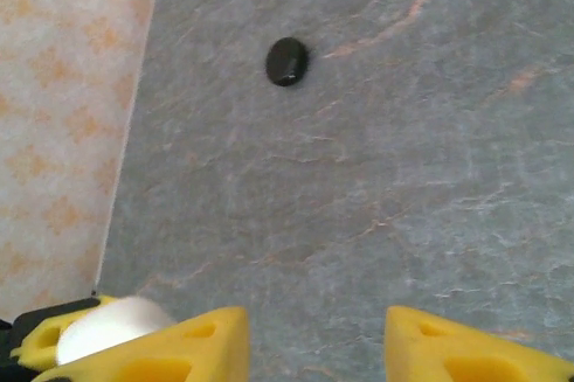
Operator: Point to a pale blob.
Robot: column 112, row 330
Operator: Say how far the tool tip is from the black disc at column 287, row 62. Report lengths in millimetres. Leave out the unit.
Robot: 373
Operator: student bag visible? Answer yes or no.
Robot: no
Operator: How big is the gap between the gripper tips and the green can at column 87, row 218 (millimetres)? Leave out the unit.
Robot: not in this picture
